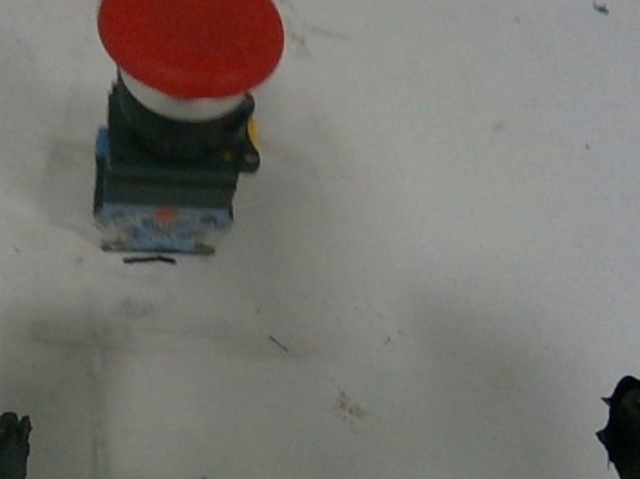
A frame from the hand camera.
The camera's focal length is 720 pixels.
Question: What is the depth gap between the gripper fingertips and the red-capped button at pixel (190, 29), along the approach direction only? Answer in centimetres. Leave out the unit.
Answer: 7.1

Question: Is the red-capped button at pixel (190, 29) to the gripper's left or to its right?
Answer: left

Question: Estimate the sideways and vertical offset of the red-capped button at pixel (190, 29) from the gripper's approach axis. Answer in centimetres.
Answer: 1.6 to the left and 3.7 up

